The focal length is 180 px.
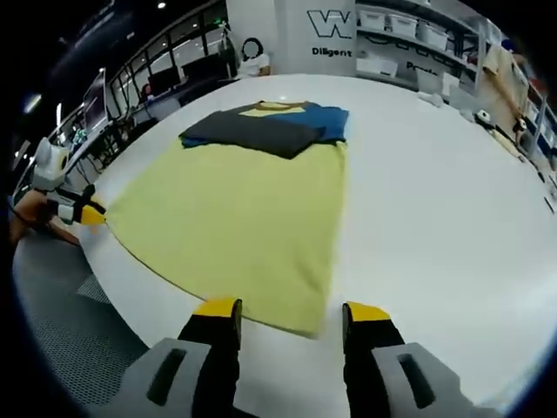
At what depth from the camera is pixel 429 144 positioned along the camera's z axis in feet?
0.825

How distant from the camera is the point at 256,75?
1.616 meters

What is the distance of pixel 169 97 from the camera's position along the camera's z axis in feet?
4.771

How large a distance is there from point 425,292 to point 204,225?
0.211 m

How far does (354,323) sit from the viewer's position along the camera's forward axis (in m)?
0.078

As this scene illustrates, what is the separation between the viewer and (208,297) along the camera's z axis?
0.414ft

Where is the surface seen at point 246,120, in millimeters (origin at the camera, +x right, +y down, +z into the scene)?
(-85, -198, 330)

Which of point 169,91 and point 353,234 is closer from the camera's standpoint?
point 353,234

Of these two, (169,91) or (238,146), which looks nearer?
(238,146)

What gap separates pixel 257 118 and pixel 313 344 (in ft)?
1.229

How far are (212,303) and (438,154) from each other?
37.8cm

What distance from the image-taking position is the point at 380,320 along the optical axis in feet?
0.252

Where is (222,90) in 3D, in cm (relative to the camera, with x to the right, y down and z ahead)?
(-33.2, -64.1, 71.6)

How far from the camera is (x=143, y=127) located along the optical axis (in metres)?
1.747

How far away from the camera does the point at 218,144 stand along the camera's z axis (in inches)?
11.03

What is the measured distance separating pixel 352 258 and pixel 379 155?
168 mm

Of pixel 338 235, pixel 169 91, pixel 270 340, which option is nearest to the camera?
pixel 270 340
